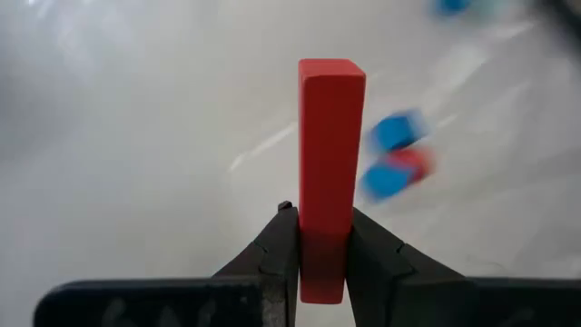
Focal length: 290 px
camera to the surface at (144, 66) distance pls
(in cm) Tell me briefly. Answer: Approximately 25.6 centimeters.
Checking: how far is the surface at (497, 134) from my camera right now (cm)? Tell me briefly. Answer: Roughly 36.0 centimeters.
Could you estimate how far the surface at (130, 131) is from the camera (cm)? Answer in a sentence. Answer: I'd say 23.7 centimeters.
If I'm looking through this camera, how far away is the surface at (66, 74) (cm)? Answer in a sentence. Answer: The surface at (66, 74) sits about 23.5 centimeters away.
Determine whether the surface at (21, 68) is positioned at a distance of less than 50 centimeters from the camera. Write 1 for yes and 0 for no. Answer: 1
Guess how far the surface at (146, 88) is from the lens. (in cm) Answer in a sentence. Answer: It's 25.1 centimeters away.
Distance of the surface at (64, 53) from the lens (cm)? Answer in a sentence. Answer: Its depth is about 24.0 centimeters.
